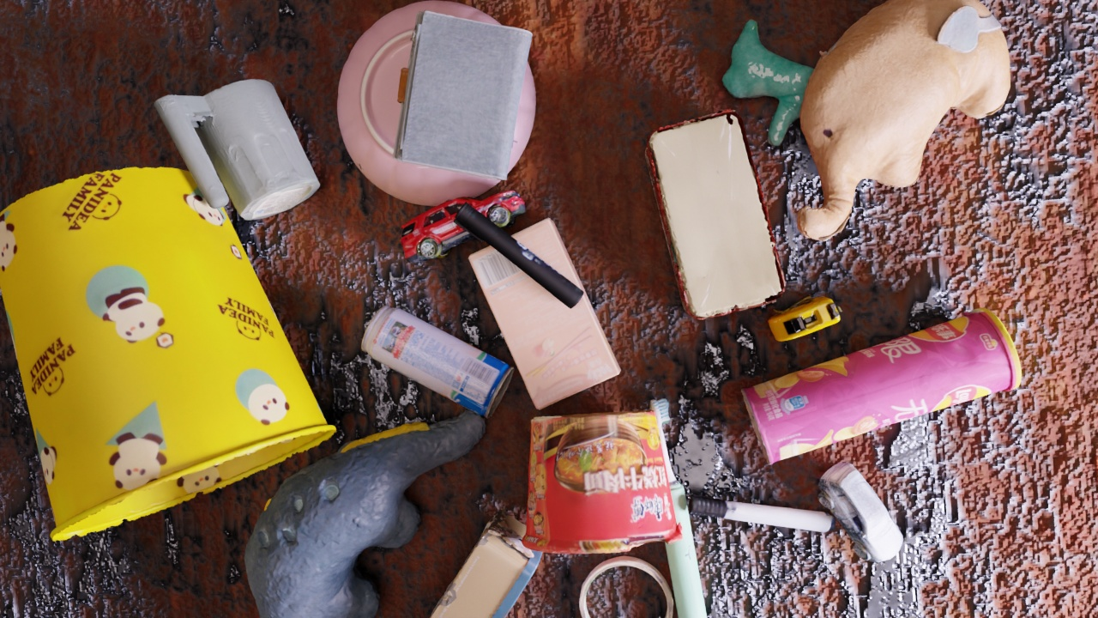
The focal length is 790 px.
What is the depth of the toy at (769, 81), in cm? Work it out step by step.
Edges: (730, 56), (799, 113)
True size across the view ≈ 7.8 cm
Apparent size = √((799 - 730)² + (113 - 56)²) = 89 px
Depth = focal length · true size / apparent size = 790 · 7.8 / 89 = 69.2 cm
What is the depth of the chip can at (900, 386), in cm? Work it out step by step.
Edges: (752, 423), (1013, 342)
True size across the view ≈ 23.2 cm
Apparent size = √((1013 - 752)² + (423 - 342)²) = 273 px
Depth = focal length · true size / apparent size = 790 · 23.2 / 273 = 67.1 cm
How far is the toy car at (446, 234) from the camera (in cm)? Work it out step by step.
Edges: (402, 249), (519, 194)
True size across the view ≈ 11.8 cm
Apparent size = √((519 - 402)² + (249 - 194)²) = 129 px
Depth = focal length · true size / apparent size = 790 · 11.8 / 129 = 72.3 cm
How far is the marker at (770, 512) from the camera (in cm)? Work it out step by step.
Edges: (689, 505), (833, 523)
True size across the view ≈ 12.9 cm
Apparent size = √((833 - 689)² + (523 - 505)²) = 145 px
Depth = focal length · true size / apparent size = 790 · 12.9 / 145 = 70.3 cm
